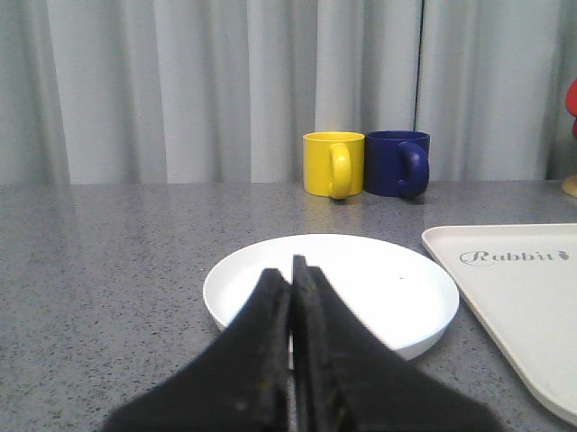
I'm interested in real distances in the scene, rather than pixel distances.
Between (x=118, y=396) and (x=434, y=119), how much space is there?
0.571 metres

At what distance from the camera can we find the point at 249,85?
0.679 meters

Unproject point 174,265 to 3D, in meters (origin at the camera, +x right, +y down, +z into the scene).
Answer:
(-0.106, 0.065, 0.410)

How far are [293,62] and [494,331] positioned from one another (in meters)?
0.510

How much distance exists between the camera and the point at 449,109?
0.674 meters

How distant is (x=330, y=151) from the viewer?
58.9 centimetres

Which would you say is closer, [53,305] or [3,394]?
[3,394]

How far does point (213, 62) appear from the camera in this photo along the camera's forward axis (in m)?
0.689

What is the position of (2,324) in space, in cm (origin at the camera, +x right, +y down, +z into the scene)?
(-20.7, 9.3, 32.1)

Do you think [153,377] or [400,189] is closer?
[153,377]

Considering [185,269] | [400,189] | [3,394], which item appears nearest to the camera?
[3,394]

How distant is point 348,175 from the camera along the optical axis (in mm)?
564

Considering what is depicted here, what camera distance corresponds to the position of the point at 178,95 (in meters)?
0.676

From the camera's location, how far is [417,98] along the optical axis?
0.665m

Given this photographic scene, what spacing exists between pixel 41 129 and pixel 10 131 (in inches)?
1.67

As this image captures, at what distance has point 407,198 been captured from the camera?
0.602m

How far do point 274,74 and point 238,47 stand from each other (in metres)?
0.071

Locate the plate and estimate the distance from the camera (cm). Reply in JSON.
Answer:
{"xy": [361, 280], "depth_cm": 37.1}
